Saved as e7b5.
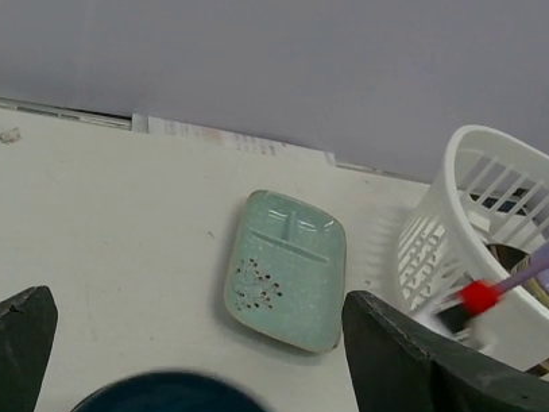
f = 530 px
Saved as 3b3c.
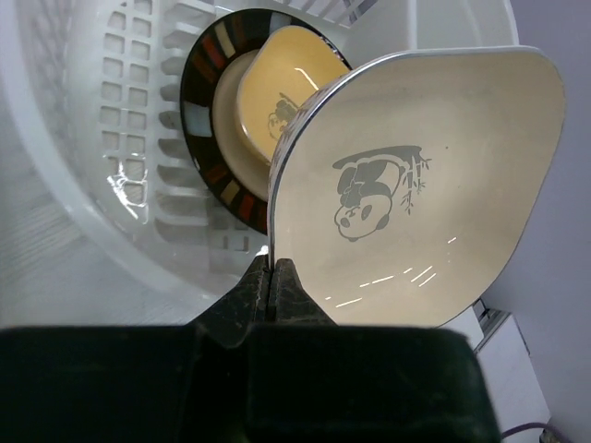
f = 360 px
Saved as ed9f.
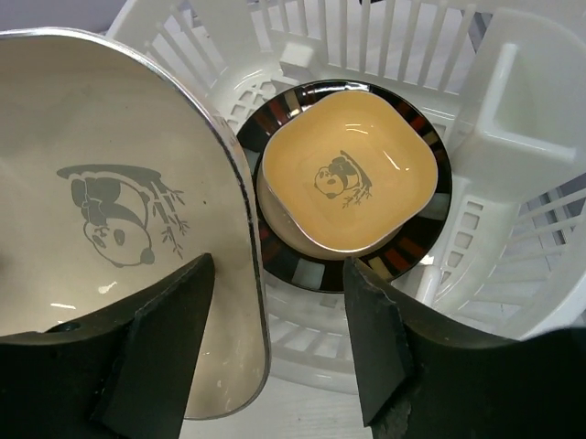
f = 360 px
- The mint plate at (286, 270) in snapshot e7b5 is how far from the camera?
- Around 613 millimetres.
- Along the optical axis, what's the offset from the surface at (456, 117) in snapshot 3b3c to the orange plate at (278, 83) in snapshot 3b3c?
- It's 163 millimetres deeper.
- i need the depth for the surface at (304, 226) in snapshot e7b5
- 665 millimetres, roughly.
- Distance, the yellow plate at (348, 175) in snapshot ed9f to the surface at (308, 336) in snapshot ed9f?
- 168 millimetres
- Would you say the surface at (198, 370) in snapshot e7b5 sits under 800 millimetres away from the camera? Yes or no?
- yes
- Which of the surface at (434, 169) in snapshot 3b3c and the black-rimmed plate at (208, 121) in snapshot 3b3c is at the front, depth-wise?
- Pretty sure it's the surface at (434, 169) in snapshot 3b3c.
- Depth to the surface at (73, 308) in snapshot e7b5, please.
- 481 millimetres.
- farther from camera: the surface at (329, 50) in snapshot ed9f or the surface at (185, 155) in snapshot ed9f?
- That's the surface at (329, 50) in snapshot ed9f.
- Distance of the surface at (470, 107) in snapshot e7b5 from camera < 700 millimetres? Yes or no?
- no
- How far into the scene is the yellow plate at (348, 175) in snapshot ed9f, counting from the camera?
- 356 millimetres, roughly.
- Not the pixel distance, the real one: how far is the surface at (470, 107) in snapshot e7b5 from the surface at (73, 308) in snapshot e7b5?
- Best guess: 670 millimetres.
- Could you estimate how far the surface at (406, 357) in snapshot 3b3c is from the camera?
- Its depth is about 33 millimetres.
